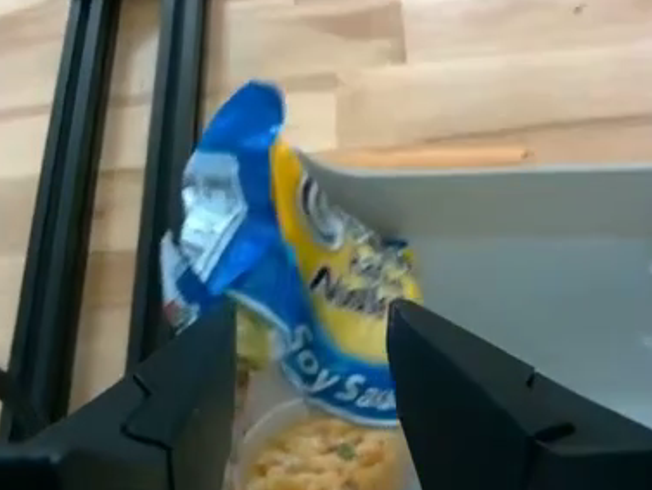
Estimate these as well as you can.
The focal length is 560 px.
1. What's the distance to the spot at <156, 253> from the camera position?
That's 24 centimetres.
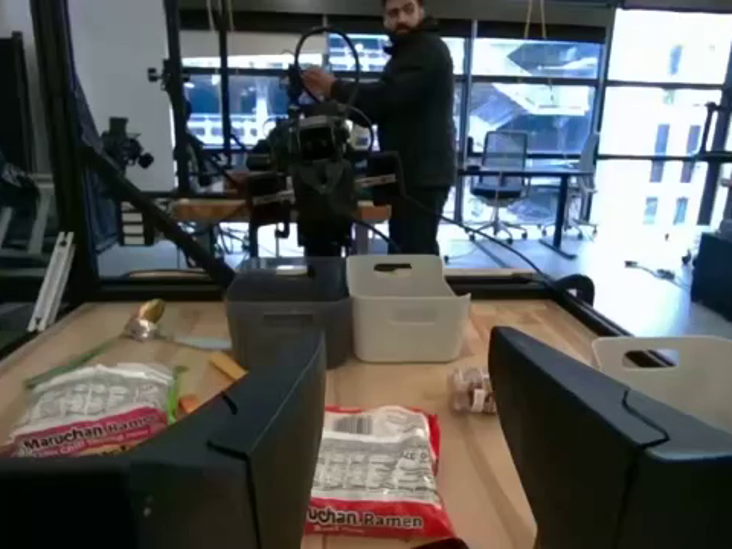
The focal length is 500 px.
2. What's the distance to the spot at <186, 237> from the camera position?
That's 73 centimetres.
